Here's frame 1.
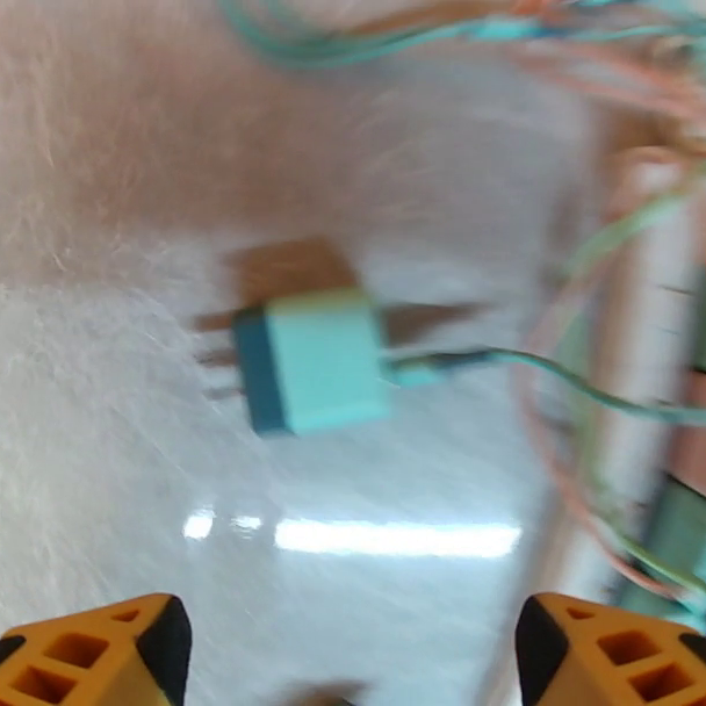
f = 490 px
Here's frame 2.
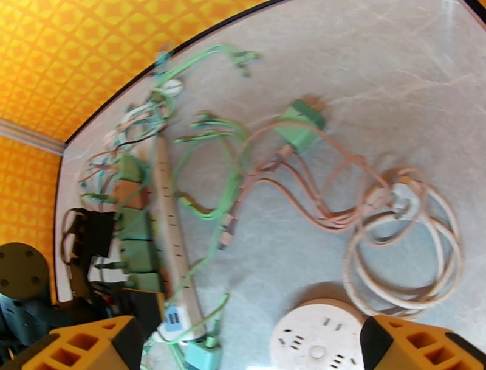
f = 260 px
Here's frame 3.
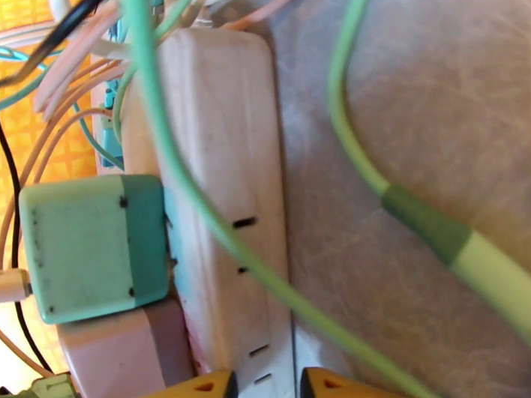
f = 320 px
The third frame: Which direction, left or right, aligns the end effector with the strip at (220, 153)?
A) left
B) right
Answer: A
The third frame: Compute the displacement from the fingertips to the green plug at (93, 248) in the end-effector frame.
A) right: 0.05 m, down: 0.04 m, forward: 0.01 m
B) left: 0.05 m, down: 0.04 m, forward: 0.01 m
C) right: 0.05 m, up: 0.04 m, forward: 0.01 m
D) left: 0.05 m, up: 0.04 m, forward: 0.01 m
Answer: D
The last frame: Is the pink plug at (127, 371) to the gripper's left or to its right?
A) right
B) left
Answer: B
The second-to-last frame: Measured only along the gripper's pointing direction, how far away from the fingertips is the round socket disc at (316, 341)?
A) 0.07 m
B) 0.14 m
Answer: A
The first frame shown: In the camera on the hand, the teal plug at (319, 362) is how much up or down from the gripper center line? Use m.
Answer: up: 0.02 m
